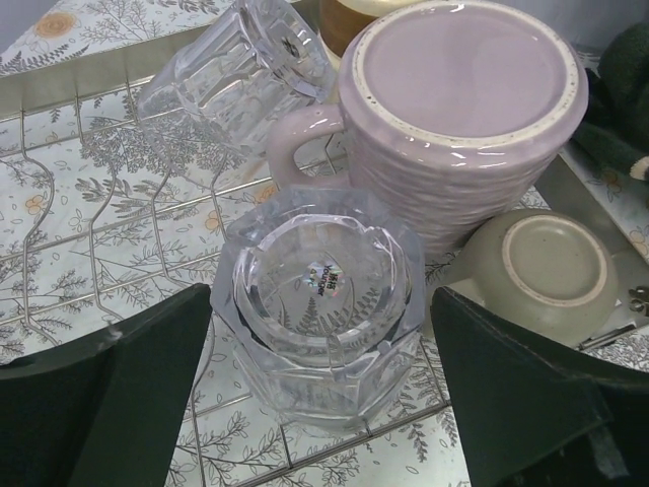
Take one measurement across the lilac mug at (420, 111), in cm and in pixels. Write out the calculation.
Real size: about 9.8 cm
Opposite edges: (351, 46), (516, 203)
Apparent size = sqrt((516 - 351)^2 + (203 - 46)^2) = 228 px
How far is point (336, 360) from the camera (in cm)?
11.3
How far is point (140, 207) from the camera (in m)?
0.297
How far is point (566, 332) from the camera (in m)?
0.151
